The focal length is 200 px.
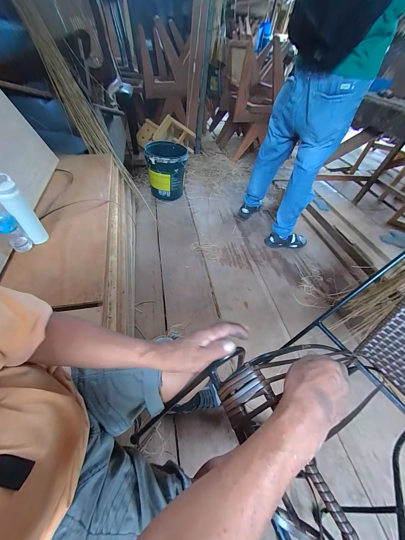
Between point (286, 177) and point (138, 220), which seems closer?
point (138, 220)

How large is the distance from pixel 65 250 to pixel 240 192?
1481 mm

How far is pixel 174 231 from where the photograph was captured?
1.389 metres

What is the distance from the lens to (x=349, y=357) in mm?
499

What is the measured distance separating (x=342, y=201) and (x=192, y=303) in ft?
5.817

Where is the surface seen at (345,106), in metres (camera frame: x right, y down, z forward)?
(0.592, -0.672, 0.914)

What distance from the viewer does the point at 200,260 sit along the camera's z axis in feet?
4.084

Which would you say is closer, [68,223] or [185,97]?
[68,223]

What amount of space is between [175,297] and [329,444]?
838 millimetres

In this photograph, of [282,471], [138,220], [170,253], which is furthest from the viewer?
[138,220]

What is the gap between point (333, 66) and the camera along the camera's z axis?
0.901m

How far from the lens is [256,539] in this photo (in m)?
0.163

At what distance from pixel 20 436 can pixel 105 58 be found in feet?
7.189

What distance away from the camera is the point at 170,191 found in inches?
62.43

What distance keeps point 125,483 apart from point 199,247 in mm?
1123

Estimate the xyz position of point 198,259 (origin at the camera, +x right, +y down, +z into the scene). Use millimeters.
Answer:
(-27, -57, 1251)

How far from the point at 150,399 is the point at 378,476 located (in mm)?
907

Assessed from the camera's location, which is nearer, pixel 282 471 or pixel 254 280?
pixel 282 471

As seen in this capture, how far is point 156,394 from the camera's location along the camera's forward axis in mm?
363

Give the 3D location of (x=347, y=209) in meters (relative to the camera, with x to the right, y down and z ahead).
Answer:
(1.223, -0.500, 1.799)

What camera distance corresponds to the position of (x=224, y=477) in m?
0.187

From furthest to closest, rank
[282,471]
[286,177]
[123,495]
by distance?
1. [286,177]
2. [123,495]
3. [282,471]

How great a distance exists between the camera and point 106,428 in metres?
0.355
